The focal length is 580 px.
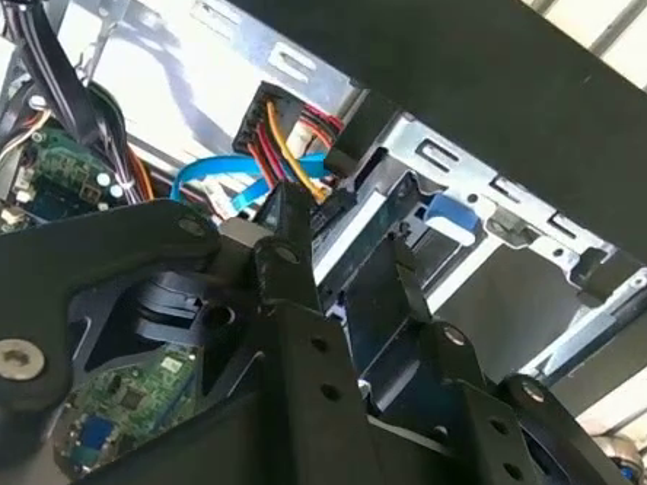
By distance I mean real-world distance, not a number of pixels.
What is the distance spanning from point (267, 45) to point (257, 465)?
108 millimetres

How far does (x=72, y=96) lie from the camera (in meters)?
0.207

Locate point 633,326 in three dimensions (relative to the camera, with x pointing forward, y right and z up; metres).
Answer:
(0.187, 0.099, -0.027)

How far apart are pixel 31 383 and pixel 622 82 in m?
0.146

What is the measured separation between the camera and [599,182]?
0.527 ft

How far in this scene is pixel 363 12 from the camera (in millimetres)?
139

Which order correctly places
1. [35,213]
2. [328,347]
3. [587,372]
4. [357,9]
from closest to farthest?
[328,347], [357,9], [587,372], [35,213]

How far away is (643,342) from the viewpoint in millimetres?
189

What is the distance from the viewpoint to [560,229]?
175 millimetres

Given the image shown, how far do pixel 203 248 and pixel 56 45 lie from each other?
127 mm

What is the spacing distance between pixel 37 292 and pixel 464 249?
15.0 centimetres

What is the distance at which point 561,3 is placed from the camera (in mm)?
303

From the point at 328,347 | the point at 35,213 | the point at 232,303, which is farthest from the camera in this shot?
the point at 35,213

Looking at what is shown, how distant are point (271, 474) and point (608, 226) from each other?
0.439 feet

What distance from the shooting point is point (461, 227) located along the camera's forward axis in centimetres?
18.1

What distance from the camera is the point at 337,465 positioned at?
0.231 ft

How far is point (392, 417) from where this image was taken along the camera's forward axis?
0.122 metres

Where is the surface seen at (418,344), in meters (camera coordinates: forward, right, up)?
(0.129, 0.021, -0.023)

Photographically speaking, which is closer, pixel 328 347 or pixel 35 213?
pixel 328 347

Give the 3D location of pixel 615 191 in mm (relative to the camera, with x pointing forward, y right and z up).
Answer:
(162, 80, 14)

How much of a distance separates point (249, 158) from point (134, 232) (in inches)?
4.69

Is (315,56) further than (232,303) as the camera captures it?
Yes

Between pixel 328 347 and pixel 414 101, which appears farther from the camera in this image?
pixel 414 101
